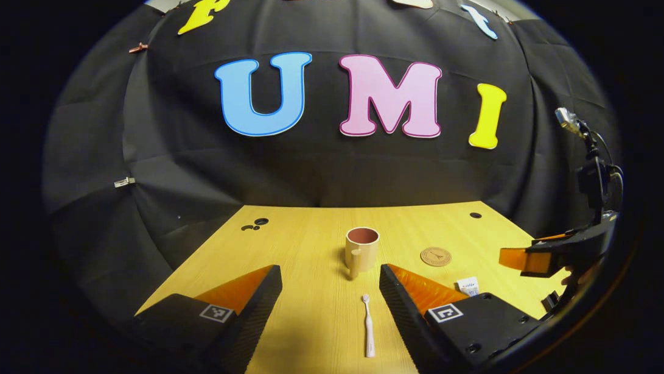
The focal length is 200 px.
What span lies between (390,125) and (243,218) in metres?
0.649

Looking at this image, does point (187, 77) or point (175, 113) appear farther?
point (175, 113)

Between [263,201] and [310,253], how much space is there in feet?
1.195

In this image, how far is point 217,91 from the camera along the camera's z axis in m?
0.489

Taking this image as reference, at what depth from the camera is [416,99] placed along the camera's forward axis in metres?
0.530

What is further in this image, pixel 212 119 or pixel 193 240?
pixel 193 240

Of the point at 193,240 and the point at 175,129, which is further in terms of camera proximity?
the point at 193,240

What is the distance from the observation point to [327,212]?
2.470 feet

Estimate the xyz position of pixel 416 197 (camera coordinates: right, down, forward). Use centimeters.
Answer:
(34.3, 4.8, 73.9)

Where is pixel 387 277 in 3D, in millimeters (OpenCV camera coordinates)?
(41, 76, 126)

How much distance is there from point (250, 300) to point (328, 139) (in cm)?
57.9

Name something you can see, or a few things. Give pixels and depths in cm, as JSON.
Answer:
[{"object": "round cork coaster", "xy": [436, 257], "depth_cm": 45.0}, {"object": "toothpaste", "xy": [469, 285], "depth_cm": 30.9}, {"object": "pale toothbrush", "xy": [369, 326], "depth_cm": 26.5}, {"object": "tan cup", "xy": [361, 251], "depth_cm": 40.7}, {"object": "wooden desk", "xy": [307, 251], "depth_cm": 51.7}]

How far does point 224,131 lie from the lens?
1.875 feet

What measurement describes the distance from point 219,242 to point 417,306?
0.609m

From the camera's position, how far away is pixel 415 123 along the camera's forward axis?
22.60 inches

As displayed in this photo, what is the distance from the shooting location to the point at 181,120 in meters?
0.525

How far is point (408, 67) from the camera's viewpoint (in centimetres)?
47.5

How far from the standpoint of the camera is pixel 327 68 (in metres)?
0.485
